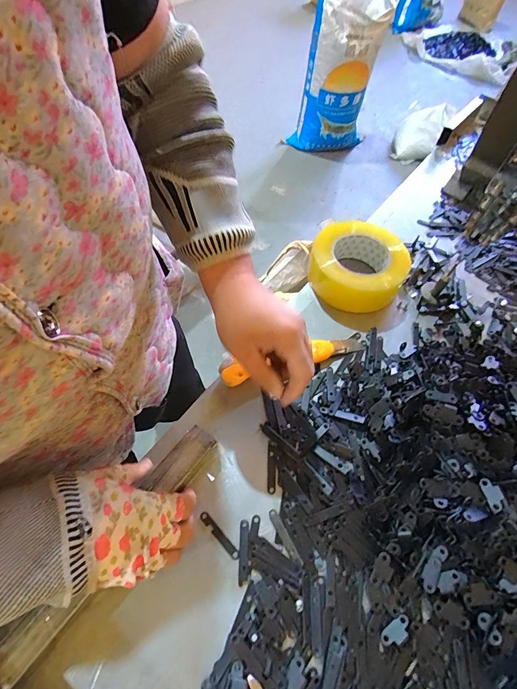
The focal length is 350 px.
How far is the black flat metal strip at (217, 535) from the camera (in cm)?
34.2
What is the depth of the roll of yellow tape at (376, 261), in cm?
49.8
